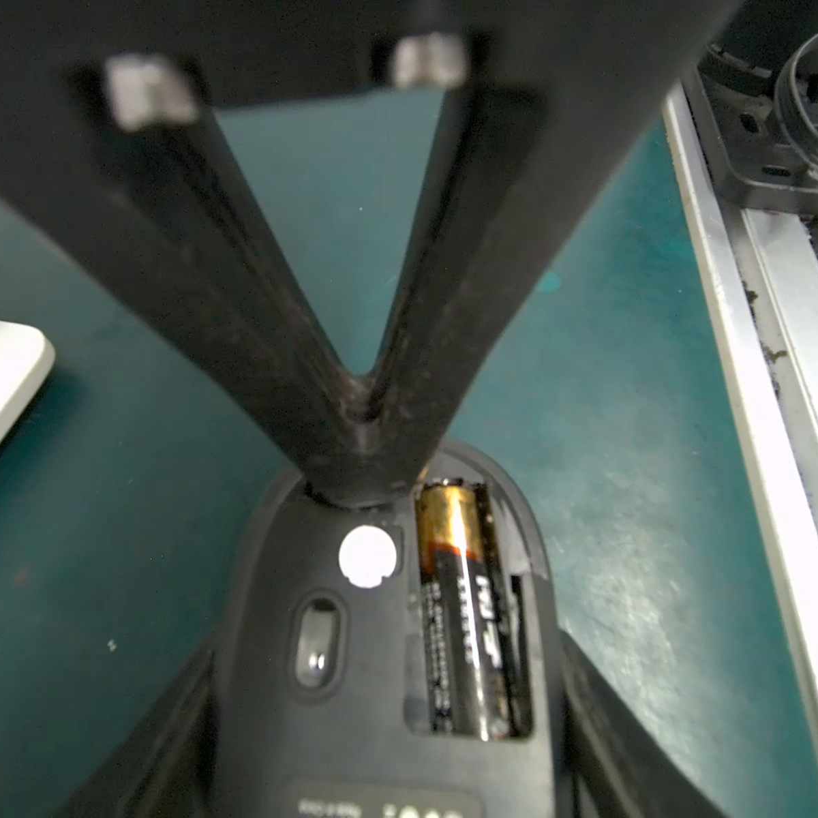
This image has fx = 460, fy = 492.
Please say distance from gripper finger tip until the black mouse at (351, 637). 2.9 cm
